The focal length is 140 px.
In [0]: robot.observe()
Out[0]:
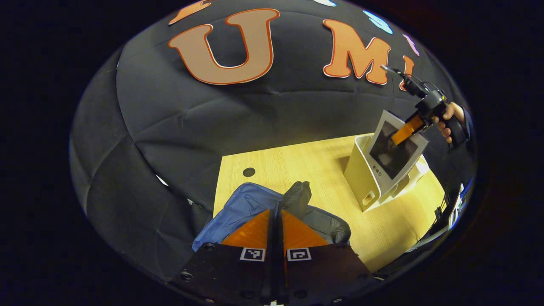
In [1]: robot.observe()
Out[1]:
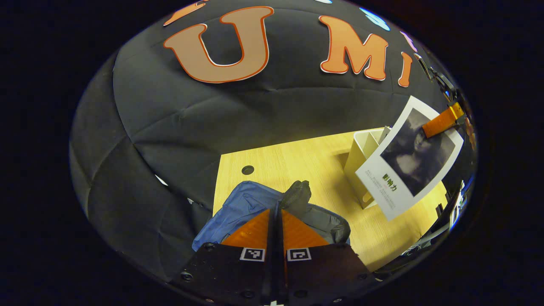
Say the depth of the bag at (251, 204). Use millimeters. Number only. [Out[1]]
356
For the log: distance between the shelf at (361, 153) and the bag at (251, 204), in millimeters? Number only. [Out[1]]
381
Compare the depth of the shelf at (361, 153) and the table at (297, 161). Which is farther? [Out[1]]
table
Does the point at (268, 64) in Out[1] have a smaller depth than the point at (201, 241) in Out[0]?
No.
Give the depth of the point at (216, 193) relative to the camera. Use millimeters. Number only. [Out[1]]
507
